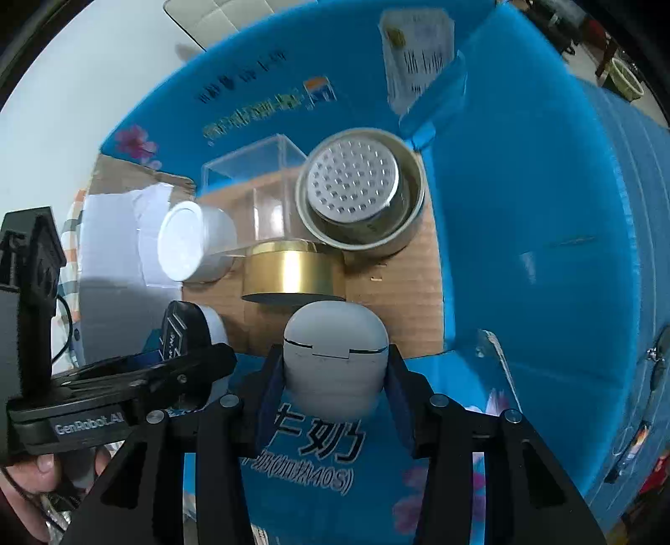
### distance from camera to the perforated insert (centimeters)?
10.6 cm

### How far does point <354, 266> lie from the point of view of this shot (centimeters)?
16.4 cm

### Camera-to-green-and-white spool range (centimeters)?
green-and-white spool not found

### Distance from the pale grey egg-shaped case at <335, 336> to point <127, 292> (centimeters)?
21.5 cm

